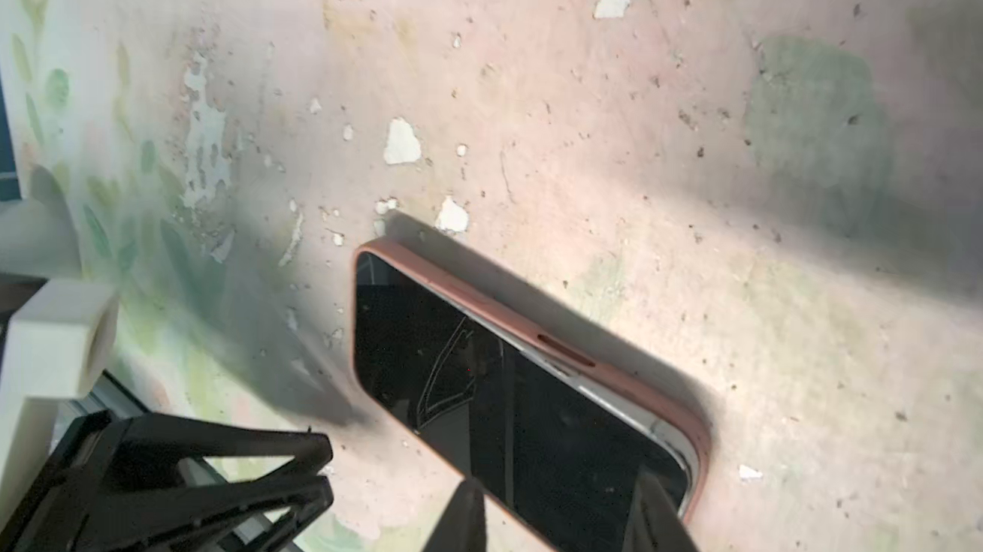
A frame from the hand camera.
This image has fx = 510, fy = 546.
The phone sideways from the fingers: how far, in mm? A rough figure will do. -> left by 3
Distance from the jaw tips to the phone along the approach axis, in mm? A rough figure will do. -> 65
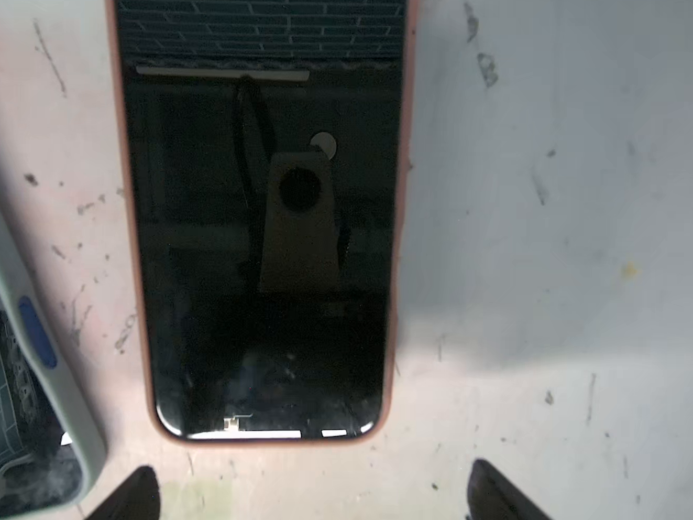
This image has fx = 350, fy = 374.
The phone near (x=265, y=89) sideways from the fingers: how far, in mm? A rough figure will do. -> left by 9
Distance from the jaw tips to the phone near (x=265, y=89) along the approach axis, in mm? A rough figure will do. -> 41
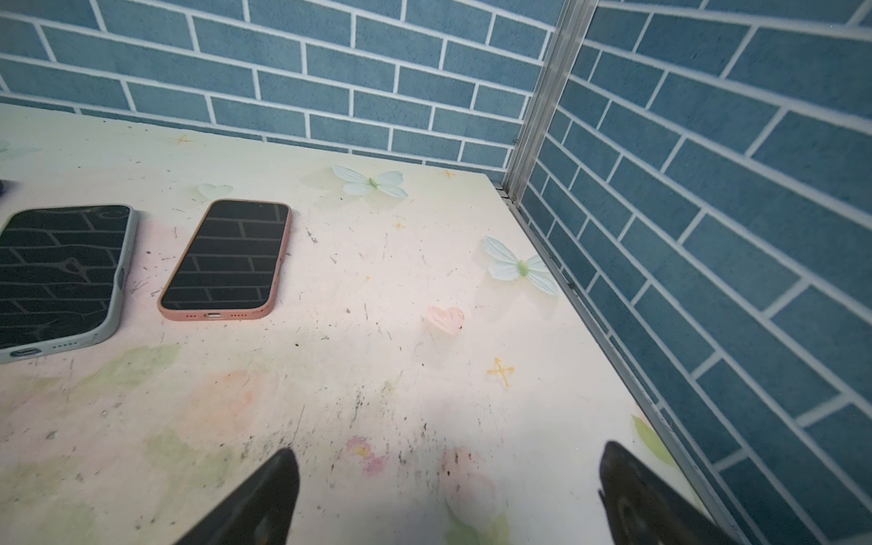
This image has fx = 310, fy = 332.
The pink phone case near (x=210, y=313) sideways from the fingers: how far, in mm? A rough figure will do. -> left by 172
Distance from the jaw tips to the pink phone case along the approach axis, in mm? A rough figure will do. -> 137
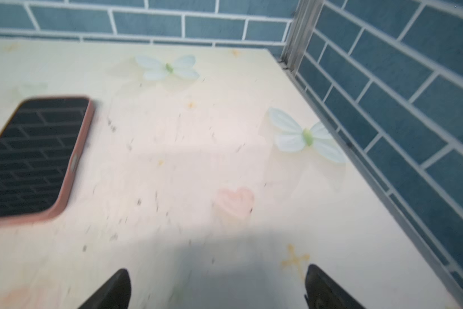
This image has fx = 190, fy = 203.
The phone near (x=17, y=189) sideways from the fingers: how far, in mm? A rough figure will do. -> left by 161
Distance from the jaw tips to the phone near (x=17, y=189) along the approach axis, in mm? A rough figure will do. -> 73
